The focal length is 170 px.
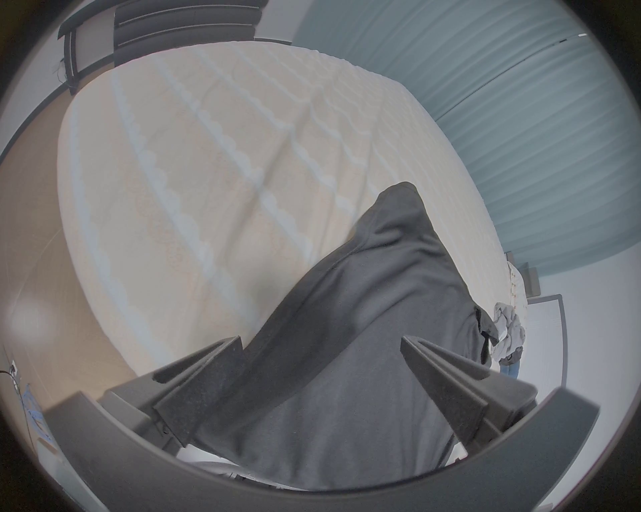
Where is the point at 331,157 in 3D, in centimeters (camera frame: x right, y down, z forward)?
(1.4, -12.6, 20.4)

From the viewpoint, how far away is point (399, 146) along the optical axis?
0.321 metres

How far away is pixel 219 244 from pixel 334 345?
5.07 inches

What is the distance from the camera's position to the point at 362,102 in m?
0.308

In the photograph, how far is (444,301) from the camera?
0.836 ft

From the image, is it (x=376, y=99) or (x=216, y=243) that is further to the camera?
(x=376, y=99)

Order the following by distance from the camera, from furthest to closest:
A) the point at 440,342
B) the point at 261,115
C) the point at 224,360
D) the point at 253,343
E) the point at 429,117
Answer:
the point at 429,117 → the point at 440,342 → the point at 261,115 → the point at 253,343 → the point at 224,360

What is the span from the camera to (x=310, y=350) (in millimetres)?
131

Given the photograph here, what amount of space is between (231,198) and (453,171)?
79.1 cm

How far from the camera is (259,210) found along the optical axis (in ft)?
0.488

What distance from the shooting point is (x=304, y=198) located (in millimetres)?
173

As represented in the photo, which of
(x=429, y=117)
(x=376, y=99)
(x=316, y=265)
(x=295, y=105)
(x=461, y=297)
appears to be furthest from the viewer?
(x=429, y=117)

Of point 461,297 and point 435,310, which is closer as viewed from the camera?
point 435,310

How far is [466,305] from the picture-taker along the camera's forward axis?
293 mm

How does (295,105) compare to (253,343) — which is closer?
(253,343)

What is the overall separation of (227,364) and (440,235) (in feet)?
1.249

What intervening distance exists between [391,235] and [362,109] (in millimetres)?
300

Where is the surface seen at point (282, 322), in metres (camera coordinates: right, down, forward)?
(-0.029, 0.052, 0.128)

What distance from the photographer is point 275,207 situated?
15.7 cm

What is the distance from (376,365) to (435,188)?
0.411m

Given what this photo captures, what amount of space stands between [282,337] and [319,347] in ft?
0.109

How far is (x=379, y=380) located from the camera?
161 millimetres

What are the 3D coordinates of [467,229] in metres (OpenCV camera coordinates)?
(0.455, -0.081, 0.430)
